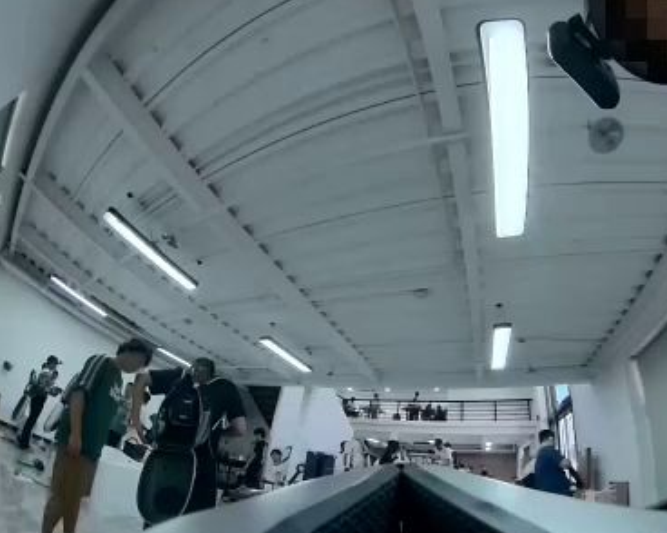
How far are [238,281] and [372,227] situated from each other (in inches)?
73.86

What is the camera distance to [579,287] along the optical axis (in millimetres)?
2044

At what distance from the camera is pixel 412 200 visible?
1.971 m

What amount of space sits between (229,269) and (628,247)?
13.092 feet

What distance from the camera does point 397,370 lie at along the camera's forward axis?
4506mm

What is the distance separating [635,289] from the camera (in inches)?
69.90

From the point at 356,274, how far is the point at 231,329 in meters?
2.748

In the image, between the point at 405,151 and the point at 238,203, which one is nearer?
the point at 405,151

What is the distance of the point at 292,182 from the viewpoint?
2123mm

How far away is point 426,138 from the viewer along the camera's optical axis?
1449 millimetres

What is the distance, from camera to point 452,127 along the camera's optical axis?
4.419 feet

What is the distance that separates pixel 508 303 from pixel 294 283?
2.391 meters

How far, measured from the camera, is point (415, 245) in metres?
2.293

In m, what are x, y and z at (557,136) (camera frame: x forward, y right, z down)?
(1.286, 1.267, -0.867)

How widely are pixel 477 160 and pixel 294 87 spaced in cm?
119.6

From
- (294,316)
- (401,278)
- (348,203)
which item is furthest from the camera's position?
(294,316)

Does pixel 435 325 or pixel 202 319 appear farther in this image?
pixel 202 319

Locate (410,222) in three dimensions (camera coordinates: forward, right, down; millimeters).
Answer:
(2127, 593, -365)

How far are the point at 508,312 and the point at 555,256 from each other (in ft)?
3.246

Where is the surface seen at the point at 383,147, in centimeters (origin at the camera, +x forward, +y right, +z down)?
(163.4, 27.6, -72.6)

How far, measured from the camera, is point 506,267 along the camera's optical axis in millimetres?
2181

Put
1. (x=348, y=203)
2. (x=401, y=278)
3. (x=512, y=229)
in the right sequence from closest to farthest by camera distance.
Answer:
1. (x=512, y=229)
2. (x=348, y=203)
3. (x=401, y=278)

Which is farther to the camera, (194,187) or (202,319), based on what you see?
(202,319)
